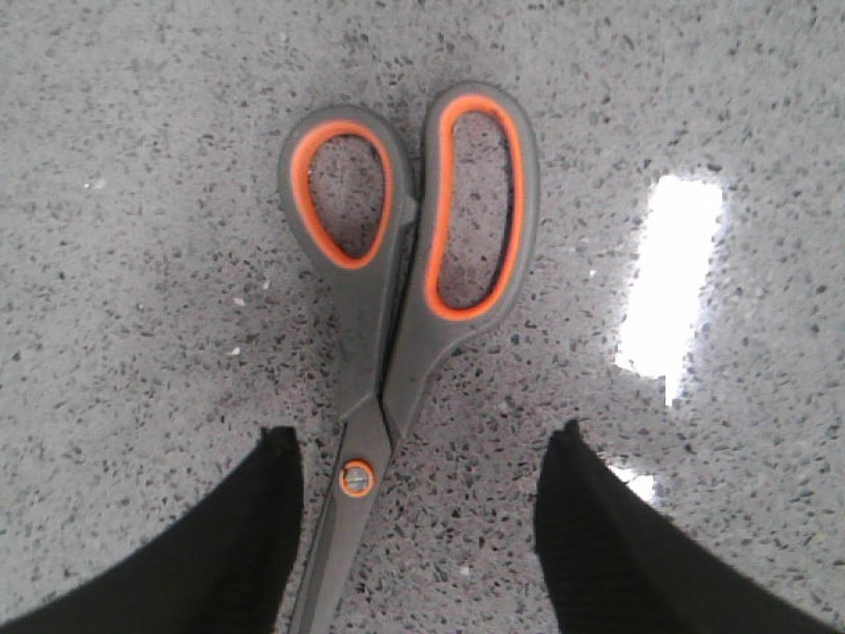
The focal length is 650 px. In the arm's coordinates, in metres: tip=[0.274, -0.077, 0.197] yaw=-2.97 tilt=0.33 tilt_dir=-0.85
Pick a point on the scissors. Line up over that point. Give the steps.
Scissors: at (398, 333)
Where the gripper would land: (465, 379)
Error right in the image ≈ -0.020 m
Error up in the image ≈ 0.014 m
Image right, in the arm's axes = (cos(yaw), sin(yaw)) = (cos(-2.97), sin(-2.97)) = (-0.985, -0.171)
Image up, in the arm's axes = (-sin(yaw), cos(yaw)) = (0.171, -0.985)
Move = error right × image right + error up × image up = -0.020 × (-0.985, -0.171) + 0.014 × (0.171, -0.985) = (0.022, -0.010) m
Target = tip + move = (0.274, -0.077) + (0.022, -0.010) = (0.296, -0.087) m
Length of the move = √(0.022² + (-0.010)²) = 0.024 m
Lined up before moving (within 0.02 m)? 0.024 ≥ 0.02, so no
